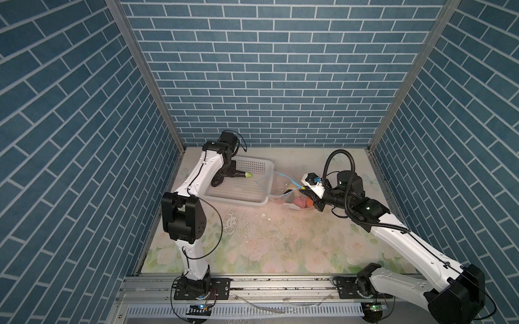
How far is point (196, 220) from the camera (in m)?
0.50
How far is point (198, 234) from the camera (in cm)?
52.3
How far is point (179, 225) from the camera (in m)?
0.51
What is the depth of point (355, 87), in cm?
96.7
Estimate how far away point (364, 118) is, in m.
1.11
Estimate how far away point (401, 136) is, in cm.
100.7
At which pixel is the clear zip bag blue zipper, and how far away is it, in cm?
(280, 189), 98.5 cm
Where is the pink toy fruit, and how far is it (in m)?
(301, 201), 0.793 m
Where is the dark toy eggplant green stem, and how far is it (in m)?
(237, 173), 1.060 m
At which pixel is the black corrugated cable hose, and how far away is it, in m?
(393, 226), 0.504 m
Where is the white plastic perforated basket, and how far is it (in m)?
(249, 191), 0.545 m
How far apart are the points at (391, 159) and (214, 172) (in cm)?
96.3
